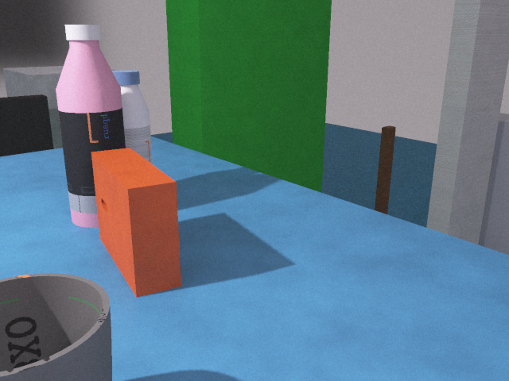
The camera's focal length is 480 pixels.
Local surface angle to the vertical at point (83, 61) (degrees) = 24
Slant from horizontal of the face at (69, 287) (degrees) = 88
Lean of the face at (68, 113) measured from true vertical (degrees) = 1
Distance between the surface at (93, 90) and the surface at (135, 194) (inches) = 6.1
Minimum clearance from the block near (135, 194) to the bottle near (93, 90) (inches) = 1.1
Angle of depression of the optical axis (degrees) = 18
